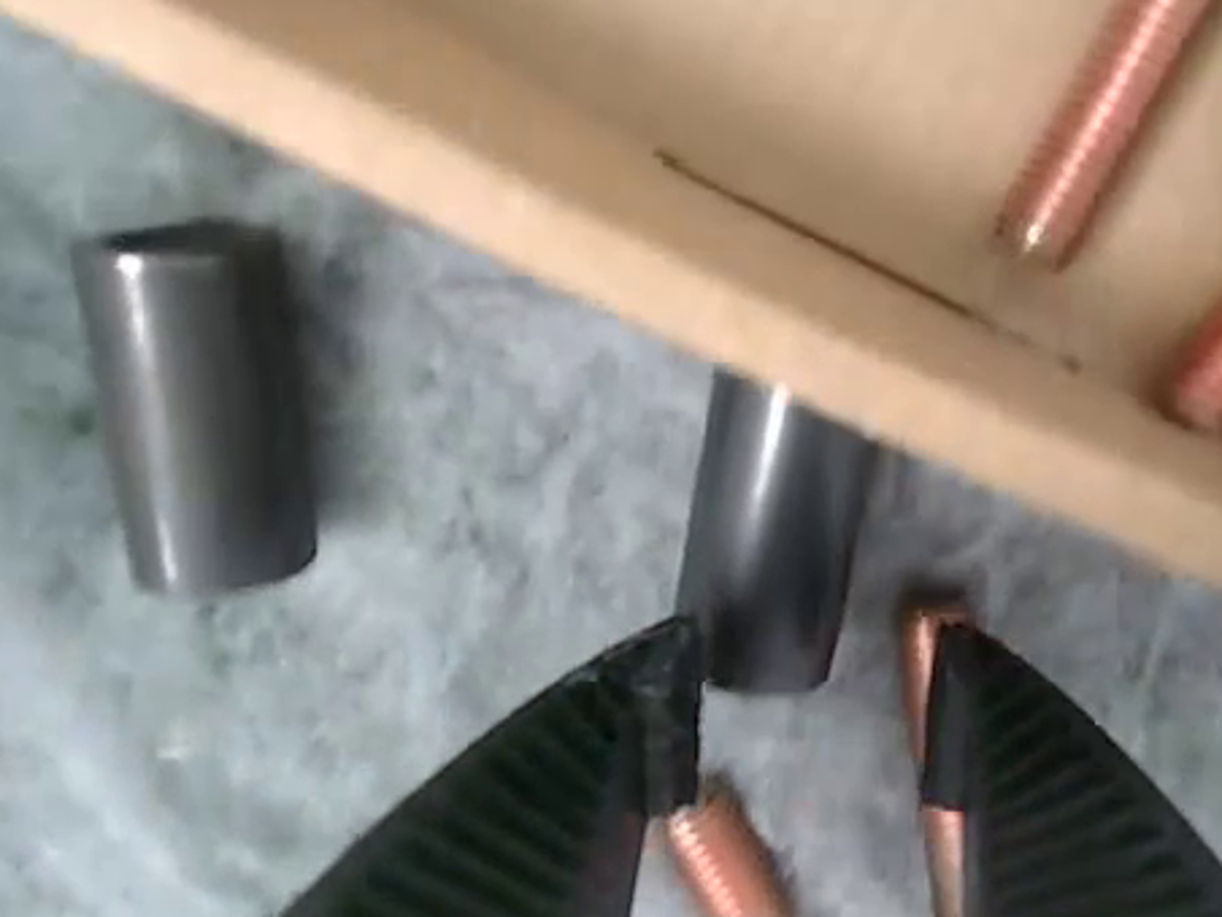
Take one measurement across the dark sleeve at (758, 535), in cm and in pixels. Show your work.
Real span ≈ 1.9 cm
Edge pixels: (687, 523), (854, 552)
Span in the image = sqrt((854 - 687)^2 + (552 - 523)^2) = 169 px
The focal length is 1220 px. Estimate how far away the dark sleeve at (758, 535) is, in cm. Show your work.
Distance from the camera = focal length * real span / span in the image = 1220 * 1.9 / 169 = 13.7 cm
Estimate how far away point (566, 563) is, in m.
0.146
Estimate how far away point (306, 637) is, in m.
0.146
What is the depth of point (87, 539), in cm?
14.3
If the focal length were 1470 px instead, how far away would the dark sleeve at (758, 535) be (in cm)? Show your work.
Distance from the camera = focal length * real span / span in the image = 1470 * 1.9 / 169 = 16.5 cm
